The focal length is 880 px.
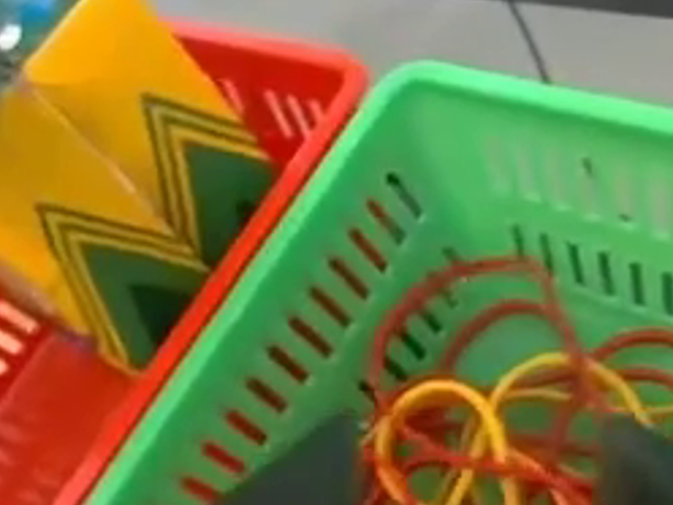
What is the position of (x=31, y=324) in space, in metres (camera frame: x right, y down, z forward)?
(-0.085, 0.020, 0.253)

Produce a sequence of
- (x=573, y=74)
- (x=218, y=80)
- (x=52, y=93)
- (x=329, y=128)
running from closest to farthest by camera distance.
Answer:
(x=52, y=93) < (x=329, y=128) < (x=218, y=80) < (x=573, y=74)

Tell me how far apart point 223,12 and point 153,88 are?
2.054m

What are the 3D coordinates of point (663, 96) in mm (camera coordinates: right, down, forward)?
(546, -260, 1438)

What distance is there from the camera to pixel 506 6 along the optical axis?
173.3 centimetres

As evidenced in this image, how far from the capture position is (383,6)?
6.217 ft

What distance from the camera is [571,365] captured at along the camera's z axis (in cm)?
16.5

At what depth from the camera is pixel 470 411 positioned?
16.8 cm

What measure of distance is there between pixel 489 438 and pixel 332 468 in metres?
0.078

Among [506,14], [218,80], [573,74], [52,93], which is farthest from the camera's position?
[506,14]

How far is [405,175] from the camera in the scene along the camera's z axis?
17.8cm

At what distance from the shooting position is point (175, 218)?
0.589 feet

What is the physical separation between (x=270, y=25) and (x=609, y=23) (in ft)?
2.581

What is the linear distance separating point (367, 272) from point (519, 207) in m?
0.034

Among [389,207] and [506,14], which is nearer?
[389,207]

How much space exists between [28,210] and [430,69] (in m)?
0.077

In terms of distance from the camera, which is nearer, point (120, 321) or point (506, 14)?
point (120, 321)

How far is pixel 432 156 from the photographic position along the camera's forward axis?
17.9 cm

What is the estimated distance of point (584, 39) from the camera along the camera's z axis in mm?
1586

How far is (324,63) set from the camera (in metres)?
0.183

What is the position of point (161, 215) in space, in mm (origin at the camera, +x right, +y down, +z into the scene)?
(-34, -7, 177)

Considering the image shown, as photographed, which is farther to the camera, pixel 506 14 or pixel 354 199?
pixel 506 14

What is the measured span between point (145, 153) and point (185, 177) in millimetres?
11
